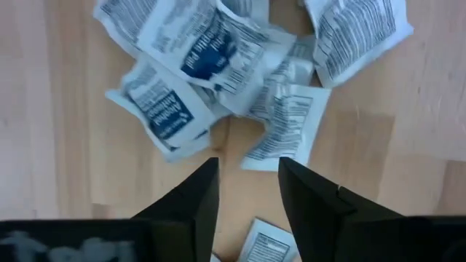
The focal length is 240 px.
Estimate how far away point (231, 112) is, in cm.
12.4
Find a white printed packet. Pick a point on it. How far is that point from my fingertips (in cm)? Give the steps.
Where the fingertips would meet: pixel (255, 171), depth: about 10.9 cm
White printed packet: pixel (361, 26), depth: about 10.6 cm
Ahead = object depth - fingertip depth = 10.6 - 10.9 = -0.3 cm
Right of the fingertips: about 4.8 cm
Down from the fingertips: about -6.5 cm
Straight-line distance = sqrt(ahead^2 + right^2 + down^2) = sqrt((-0.3)^2 + 4.8^2 + (-6.5)^2) = 8.1 cm
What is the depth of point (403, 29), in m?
0.112
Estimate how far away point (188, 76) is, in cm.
11.3
